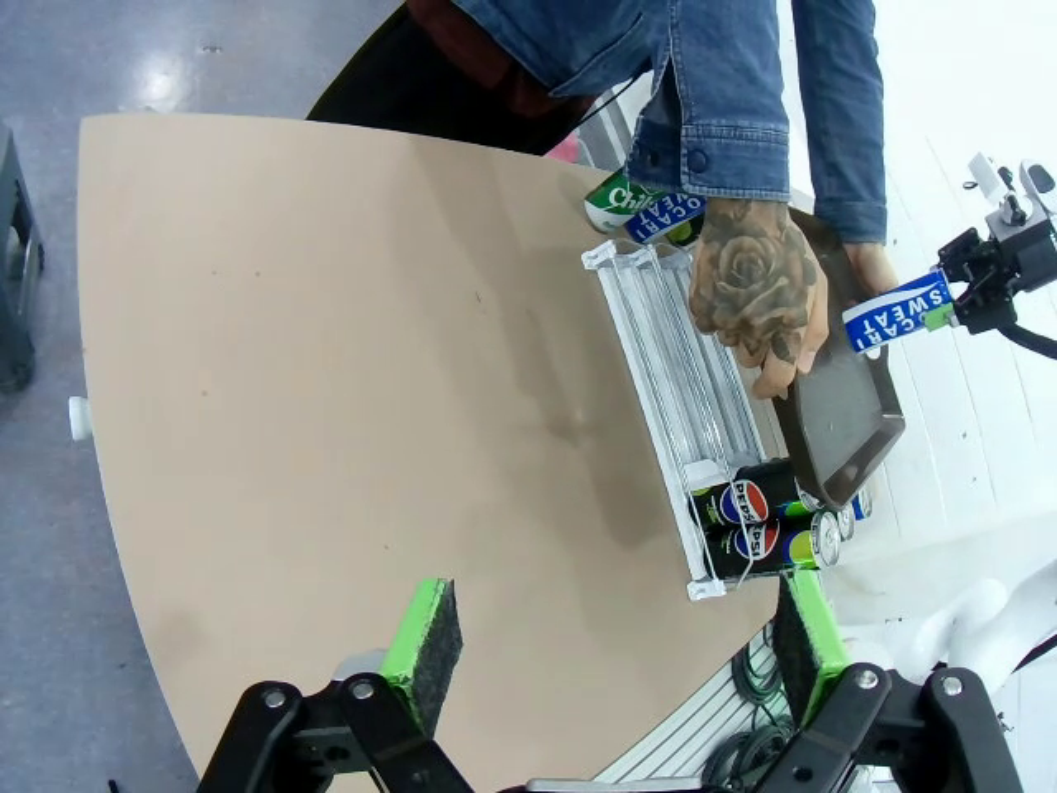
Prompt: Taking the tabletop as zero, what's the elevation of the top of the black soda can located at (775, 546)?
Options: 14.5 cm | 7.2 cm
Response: 14.5 cm

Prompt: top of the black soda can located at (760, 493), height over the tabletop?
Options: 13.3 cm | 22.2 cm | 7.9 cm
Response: 13.3 cm

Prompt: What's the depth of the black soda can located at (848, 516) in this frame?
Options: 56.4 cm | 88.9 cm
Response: 56.4 cm

